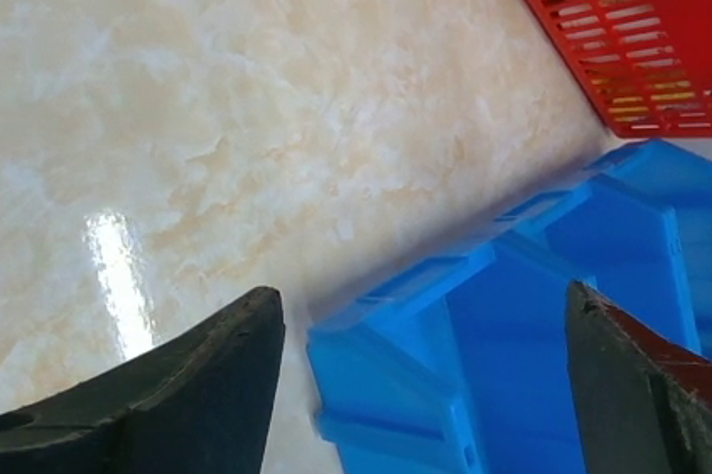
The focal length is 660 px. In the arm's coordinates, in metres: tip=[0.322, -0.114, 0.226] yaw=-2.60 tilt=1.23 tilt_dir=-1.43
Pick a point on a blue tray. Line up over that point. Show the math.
Blue tray: pixel (447, 417)
Spot straight below the gripper: (71, 319)
Gap right in the image: about 0.136 m
Gap up in the image: about -0.045 m
Image right, in the arm's axes = (cos(yaw), sin(yaw)) = (cos(-2.60), sin(-2.60)) = (-0.857, -0.516)
Image up, in the arm's axes = (-sin(yaw), cos(yaw)) = (0.516, -0.857)
Move = gap right * image right + gap up * image up = 0.136 * (-0.857, -0.516) + (-0.045) * (0.516, -0.857) = (-0.140, -0.032) m
Target = tip + move = (0.322, -0.114) + (-0.140, -0.032) = (0.182, -0.146) m
Distance to move = sqrt((-0.140)^2 + (-0.032)^2) = 0.144 m
Lined up before the move (within 0.02 m)? 0.144 >= 0.02, so no
